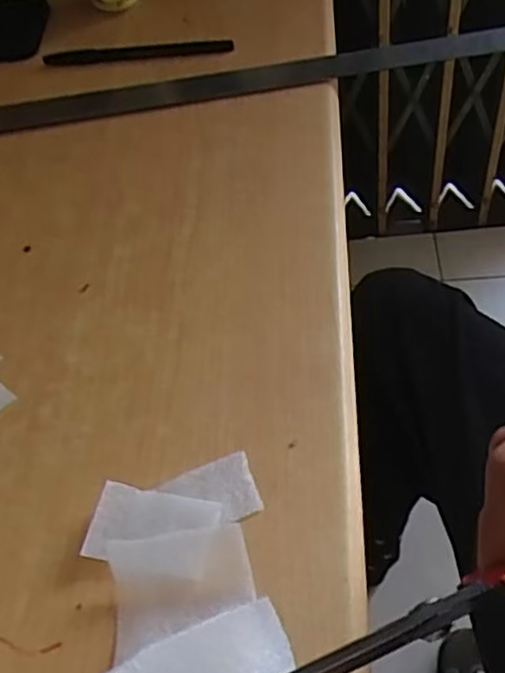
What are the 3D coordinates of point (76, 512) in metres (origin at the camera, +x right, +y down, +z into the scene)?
(-0.081, 0.082, 0.326)

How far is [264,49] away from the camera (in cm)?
50.3

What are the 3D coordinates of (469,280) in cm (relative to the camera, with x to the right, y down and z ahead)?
(41.8, -10.7, 126.9)

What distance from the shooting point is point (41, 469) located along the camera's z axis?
341 mm

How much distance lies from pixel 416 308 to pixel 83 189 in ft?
1.15

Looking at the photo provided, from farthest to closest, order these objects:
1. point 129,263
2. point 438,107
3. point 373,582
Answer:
point 438,107 → point 373,582 → point 129,263

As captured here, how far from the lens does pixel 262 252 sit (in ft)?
1.31

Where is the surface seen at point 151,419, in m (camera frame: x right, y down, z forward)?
(-0.050, 0.042, 0.347)

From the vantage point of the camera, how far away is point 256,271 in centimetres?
39.3

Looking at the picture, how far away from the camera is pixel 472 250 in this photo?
1.30m

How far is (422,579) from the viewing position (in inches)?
36.89

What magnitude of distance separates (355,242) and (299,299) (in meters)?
0.98

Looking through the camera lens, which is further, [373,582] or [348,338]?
[373,582]

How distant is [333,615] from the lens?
11.20 inches

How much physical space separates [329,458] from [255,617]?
9.8 centimetres

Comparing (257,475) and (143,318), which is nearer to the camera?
(257,475)

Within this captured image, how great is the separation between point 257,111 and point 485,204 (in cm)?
96.6

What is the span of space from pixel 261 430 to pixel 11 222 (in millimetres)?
219

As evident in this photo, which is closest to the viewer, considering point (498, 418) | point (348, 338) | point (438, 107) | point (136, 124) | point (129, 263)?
point (348, 338)

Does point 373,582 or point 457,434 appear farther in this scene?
point 373,582

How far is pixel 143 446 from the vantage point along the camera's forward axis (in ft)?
1.11

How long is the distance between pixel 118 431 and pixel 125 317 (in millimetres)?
70

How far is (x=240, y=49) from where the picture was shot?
1.647ft
